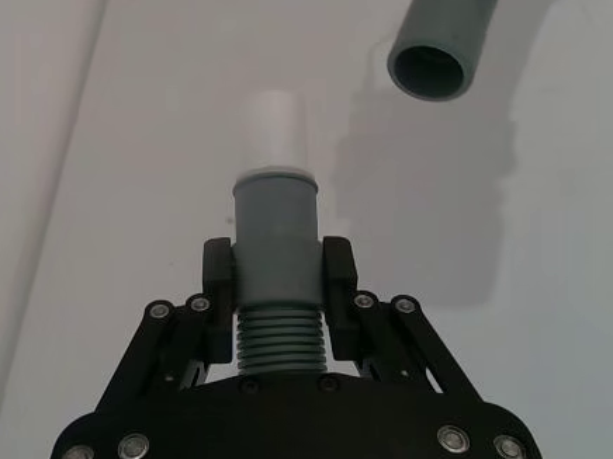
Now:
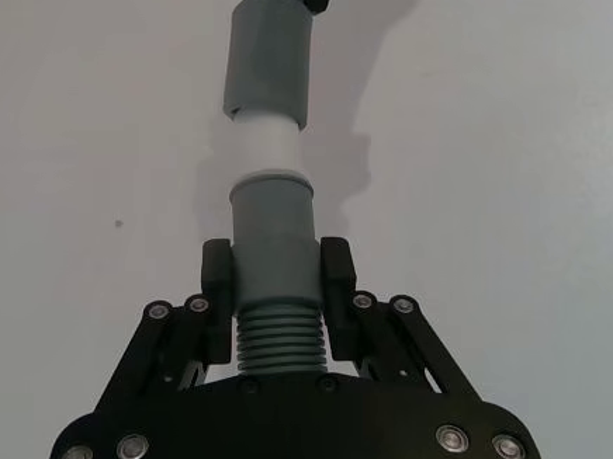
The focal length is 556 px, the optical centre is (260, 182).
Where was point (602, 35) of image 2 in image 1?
out of view
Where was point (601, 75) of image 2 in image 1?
out of view
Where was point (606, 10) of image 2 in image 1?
out of view
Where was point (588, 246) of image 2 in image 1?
out of view
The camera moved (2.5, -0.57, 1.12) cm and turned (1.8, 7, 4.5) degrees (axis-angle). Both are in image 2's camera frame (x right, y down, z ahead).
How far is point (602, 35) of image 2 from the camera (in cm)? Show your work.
Match in image 1: out of view, so can't triangulate
Depth by eye ~ 20.8 cm
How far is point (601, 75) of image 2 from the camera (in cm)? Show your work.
Match in image 1: out of view, so can't triangulate
Depth by eye ~ 20.3 cm
